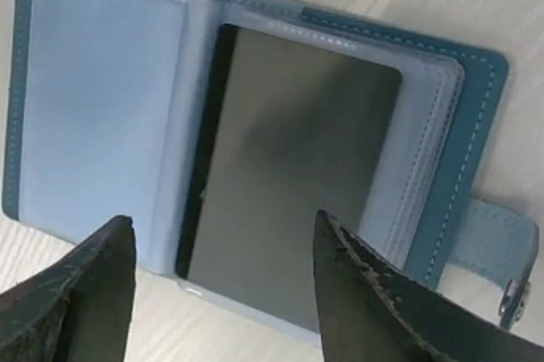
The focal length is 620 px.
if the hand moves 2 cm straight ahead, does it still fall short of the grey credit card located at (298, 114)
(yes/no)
Yes
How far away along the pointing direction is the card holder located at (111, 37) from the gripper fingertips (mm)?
Estimated 70 mm.
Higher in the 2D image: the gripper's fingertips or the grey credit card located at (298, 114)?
In the 2D image, the grey credit card located at (298, 114) appears higher than the gripper's fingertips.
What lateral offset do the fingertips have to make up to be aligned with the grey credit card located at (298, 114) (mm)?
Close to 20 mm to the right.
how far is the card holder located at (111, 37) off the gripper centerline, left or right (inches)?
Roughly 1.4 in to the left for the card holder located at (111, 37).
